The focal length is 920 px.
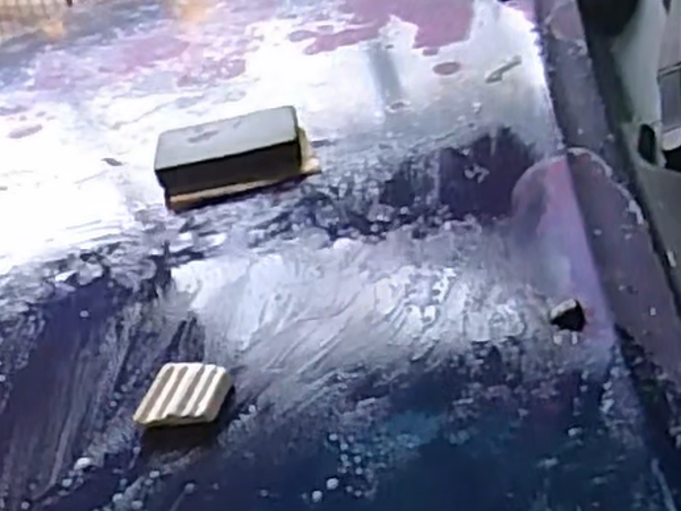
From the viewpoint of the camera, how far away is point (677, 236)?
772 millimetres

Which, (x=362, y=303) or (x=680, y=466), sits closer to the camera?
(x=680, y=466)

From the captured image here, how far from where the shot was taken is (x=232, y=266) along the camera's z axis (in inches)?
30.23

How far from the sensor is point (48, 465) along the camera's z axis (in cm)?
62.9

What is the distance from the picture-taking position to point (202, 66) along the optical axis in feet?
3.622

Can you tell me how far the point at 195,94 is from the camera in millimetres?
1049

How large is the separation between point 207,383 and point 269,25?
67.1cm

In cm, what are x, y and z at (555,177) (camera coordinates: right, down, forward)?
(18.2, -6.7, 79.3)

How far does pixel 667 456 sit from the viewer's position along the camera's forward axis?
549 millimetres

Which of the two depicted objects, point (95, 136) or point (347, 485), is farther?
point (95, 136)

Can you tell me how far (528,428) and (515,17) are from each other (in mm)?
624

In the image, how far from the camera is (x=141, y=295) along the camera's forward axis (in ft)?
2.503

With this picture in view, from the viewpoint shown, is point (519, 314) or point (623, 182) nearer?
point (519, 314)

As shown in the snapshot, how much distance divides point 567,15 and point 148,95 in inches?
19.19

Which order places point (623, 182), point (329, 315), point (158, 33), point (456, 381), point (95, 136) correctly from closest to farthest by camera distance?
point (456, 381)
point (329, 315)
point (623, 182)
point (95, 136)
point (158, 33)

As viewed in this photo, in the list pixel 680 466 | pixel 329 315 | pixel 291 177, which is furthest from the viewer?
pixel 291 177

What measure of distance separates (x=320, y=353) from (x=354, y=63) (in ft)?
1.575

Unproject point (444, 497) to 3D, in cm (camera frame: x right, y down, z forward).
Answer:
(6.2, 14.4, 55.3)

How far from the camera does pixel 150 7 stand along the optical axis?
1387 millimetres

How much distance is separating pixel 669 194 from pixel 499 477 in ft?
1.220

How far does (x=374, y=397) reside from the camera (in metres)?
0.622

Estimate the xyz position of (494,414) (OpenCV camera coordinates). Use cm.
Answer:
(9.8, 10.1, 59.5)

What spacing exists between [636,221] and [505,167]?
0.434ft
